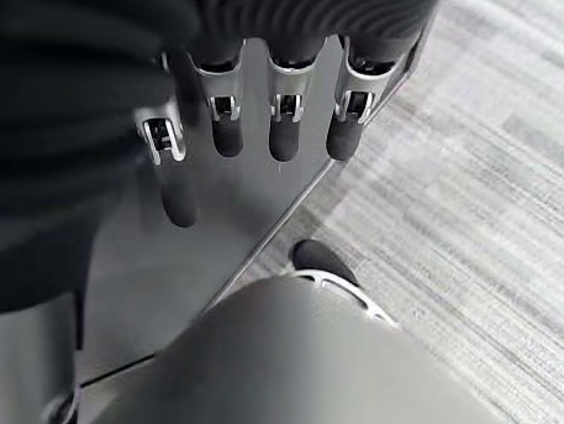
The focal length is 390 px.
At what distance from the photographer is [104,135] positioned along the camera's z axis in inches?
2.51

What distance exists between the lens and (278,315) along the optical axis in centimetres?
13.2

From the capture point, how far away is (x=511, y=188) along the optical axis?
0.612 m

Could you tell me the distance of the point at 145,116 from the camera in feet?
0.225

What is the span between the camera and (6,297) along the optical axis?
0.186 feet

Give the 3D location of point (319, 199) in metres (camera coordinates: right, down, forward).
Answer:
(0.059, -0.019, 0.644)

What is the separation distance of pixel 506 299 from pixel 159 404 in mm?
601

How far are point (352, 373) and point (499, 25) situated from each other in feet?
2.389

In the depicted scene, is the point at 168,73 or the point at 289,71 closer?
the point at 168,73

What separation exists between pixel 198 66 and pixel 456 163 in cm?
58.0

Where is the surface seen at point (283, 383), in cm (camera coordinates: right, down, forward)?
(0.0, 4.7, 10.3)

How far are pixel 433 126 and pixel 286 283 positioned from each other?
56.5cm

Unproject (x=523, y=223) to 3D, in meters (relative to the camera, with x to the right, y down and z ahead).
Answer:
(0.351, 0.018, 0.598)

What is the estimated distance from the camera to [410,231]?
61.3 cm

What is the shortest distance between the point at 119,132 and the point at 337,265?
1.804 ft

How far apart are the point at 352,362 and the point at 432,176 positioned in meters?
0.552

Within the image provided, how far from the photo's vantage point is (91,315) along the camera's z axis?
0.222m

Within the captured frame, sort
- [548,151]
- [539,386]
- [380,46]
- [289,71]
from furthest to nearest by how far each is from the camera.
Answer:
[548,151], [539,386], [289,71], [380,46]

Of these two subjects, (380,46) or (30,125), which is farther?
(380,46)

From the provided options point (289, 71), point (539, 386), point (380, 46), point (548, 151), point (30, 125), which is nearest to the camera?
point (30, 125)

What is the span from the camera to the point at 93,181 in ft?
0.210

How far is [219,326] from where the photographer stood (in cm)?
12.8

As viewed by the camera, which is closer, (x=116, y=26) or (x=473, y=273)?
(x=116, y=26)
